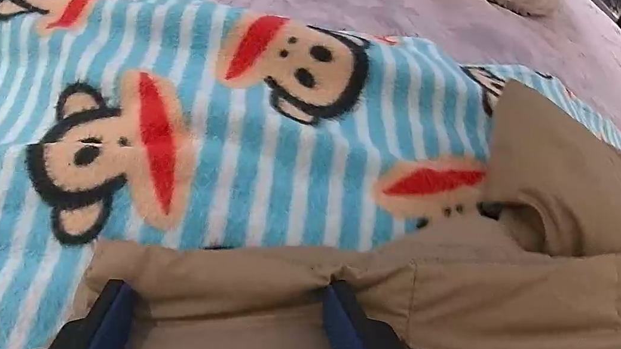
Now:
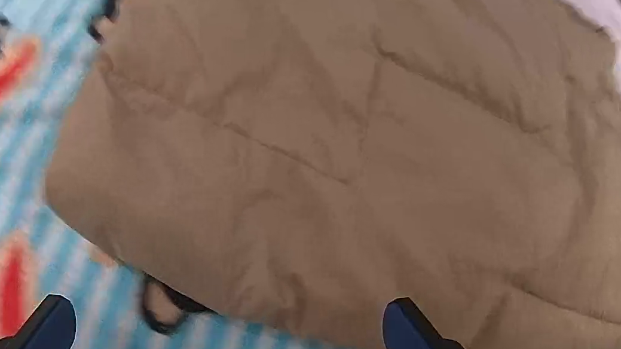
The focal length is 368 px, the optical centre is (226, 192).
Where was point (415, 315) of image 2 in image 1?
on the gripper
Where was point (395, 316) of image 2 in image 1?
on the gripper
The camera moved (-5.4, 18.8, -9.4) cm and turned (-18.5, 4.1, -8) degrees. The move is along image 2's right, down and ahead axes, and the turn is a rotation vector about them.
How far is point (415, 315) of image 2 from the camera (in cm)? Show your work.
In image 1: it moves with the camera, so can't triangulate
Depth by eye ~ 9.3 cm
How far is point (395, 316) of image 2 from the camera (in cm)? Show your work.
In image 1: it moves with the camera, so can't triangulate
Depth by eye ~ 9.9 cm
